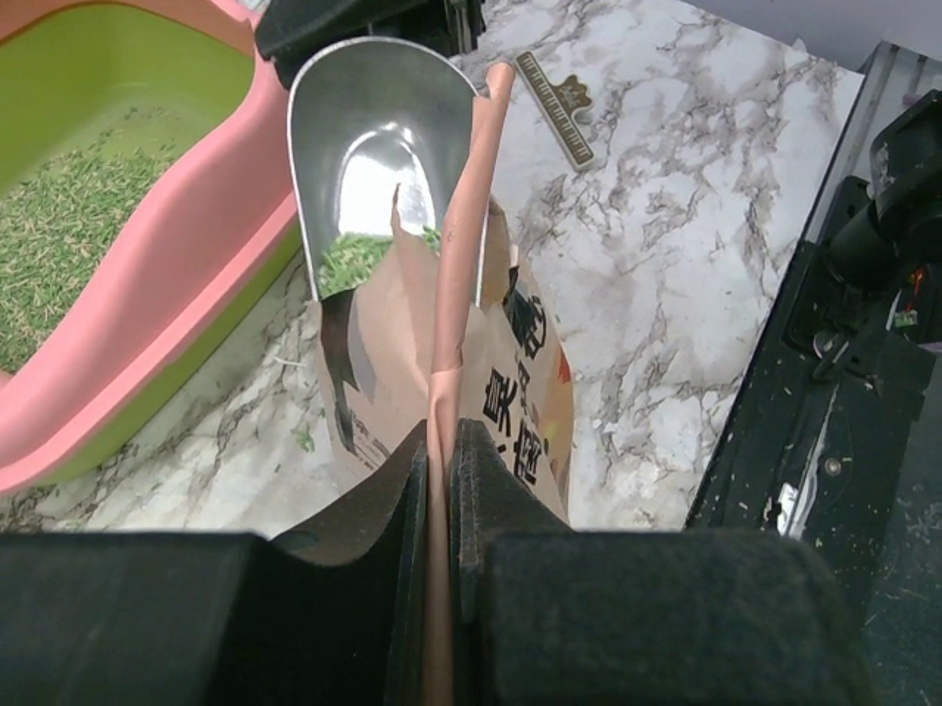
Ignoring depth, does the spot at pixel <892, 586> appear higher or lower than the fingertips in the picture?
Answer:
lower
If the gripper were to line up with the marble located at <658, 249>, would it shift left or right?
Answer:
right
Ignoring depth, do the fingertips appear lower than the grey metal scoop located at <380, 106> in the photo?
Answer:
yes
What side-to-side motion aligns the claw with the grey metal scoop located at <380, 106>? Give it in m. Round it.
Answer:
0.03 m to the left
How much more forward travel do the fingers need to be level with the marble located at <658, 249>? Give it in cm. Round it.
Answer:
30 cm
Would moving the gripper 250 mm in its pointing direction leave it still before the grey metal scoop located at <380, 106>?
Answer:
no
